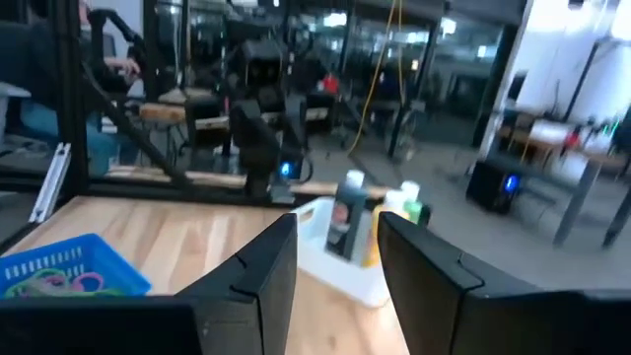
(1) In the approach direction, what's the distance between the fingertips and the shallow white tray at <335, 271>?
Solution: The shallow white tray at <335, 271>: 30.5 cm.
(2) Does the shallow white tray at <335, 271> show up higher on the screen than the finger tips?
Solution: No.
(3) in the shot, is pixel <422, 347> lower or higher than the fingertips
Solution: Pixel <422, 347> is lower in the shot.
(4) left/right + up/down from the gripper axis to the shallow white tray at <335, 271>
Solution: You'd move 2.2 cm right and 24.6 cm down.
